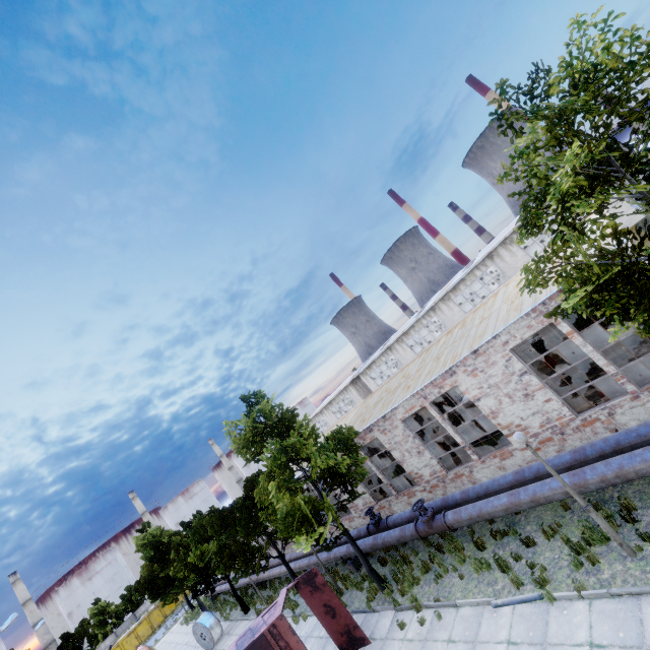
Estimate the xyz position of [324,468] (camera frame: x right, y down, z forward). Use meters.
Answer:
(-0.02, 6.36, 14.38)

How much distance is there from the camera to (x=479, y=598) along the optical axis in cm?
957

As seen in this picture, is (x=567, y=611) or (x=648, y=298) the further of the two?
(x=567, y=611)

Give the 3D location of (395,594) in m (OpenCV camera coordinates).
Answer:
(2.76, 10.53, 12.70)

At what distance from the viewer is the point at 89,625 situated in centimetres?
5244

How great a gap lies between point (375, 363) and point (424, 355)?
24.6m

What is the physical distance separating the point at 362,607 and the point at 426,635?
15.3 feet

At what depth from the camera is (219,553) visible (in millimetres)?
17172

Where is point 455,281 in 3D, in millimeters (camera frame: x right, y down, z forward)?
(13590, -4495, 33844)

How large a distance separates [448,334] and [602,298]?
12.2 metres

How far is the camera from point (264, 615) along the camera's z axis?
37.8ft

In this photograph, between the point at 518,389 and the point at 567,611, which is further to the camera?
the point at 518,389

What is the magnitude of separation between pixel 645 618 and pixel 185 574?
2580cm

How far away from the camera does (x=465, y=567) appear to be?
11094mm

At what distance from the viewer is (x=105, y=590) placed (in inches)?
2842

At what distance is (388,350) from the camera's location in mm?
41875

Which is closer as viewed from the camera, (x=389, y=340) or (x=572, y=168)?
(x=572, y=168)

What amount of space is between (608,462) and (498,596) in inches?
191

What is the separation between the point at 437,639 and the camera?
950cm

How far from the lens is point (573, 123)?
17.0 ft

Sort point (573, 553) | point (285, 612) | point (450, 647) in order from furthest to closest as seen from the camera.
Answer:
1. point (285, 612)
2. point (450, 647)
3. point (573, 553)

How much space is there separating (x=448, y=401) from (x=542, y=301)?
19.2m

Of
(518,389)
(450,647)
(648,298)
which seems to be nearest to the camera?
(648,298)
